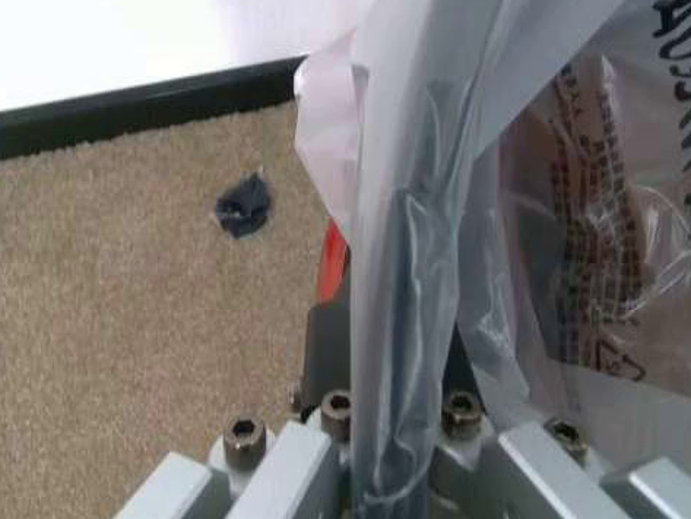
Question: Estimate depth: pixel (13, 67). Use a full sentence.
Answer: Pixel (13, 67) sits 40.2cm from the camera.

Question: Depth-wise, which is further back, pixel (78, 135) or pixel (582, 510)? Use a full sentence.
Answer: Of pixel (78, 135) and pixel (582, 510), the more remote from the camera is pixel (78, 135).

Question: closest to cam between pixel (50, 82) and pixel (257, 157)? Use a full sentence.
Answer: In the depth comparison of pixel (50, 82) and pixel (257, 157), the closer one is pixel (50, 82).

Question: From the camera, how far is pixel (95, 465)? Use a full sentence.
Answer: From the lens, pixel (95, 465) is about 41.1cm away.

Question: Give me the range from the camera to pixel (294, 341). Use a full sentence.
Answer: In camera coordinates, pixel (294, 341) has a depth of 47.6cm.

